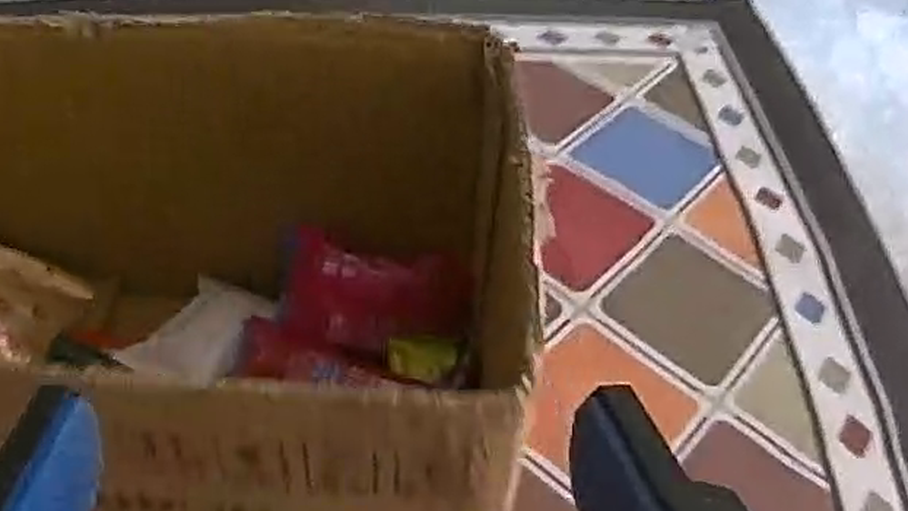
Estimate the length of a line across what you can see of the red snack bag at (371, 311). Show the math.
Actual size ~ 3.7 cm
Edges: (363, 353), (383, 259)
Apparent size = sqrt((383 - 363)**2 + (353 - 259)**2) = 96 px
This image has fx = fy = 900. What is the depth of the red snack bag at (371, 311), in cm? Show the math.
Distance from the camera = focal length * actual size / apparent size = 900 * 3.7 / 96 = 34.7 cm
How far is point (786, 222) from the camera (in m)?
0.424
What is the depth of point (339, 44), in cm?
30.5
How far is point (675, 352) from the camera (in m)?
0.369
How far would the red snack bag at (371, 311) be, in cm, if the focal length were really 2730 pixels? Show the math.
Distance from the camera = focal length * actual size / apparent size = 2730 * 3.7 / 96 = 105.2 cm
